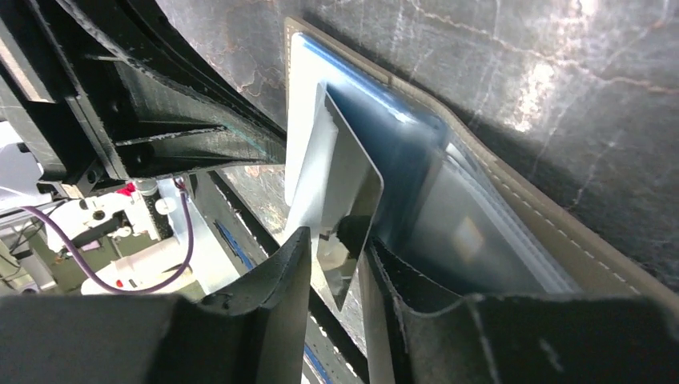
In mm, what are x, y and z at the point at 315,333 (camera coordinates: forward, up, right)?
(276, -112, -18)

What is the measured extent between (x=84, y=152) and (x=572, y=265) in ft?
0.617

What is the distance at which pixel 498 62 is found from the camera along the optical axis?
0.084m

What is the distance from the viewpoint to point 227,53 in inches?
8.49

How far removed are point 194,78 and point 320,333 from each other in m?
0.202

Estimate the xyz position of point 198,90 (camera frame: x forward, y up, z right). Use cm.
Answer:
(15.0, 4.5, -6.1)

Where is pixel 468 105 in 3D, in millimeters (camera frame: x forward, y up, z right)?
(95, 24, 36)

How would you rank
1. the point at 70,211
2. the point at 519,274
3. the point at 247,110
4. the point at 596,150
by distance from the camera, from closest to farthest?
the point at 596,150
the point at 519,274
the point at 247,110
the point at 70,211

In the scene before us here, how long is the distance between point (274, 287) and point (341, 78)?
0.078 m

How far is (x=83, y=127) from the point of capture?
14.7cm

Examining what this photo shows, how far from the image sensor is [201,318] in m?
0.039

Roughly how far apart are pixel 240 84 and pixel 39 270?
2.862ft

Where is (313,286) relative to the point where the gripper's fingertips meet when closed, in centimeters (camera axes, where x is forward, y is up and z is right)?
(9.1, -4.8, -1.6)

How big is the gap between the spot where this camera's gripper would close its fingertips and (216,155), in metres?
0.078

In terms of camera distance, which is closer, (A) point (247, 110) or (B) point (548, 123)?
(B) point (548, 123)

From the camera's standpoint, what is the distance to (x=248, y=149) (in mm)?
176

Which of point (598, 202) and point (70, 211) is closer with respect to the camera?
point (598, 202)

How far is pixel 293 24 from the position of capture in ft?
0.476

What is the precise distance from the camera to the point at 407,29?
10.1 cm

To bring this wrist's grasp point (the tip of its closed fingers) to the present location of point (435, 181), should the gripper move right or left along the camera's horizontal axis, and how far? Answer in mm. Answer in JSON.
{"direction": "right", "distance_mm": 32}

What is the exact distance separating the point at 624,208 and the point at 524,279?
30 millimetres

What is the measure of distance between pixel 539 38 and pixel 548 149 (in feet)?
0.082

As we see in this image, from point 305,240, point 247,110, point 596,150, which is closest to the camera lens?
point 596,150

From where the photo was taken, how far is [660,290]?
0.073 metres

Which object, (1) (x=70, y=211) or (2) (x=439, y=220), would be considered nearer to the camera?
(2) (x=439, y=220)

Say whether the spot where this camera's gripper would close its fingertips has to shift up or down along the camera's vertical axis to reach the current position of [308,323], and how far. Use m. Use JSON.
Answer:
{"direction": "down", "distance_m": 0.088}

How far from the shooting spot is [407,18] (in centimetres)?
10.0
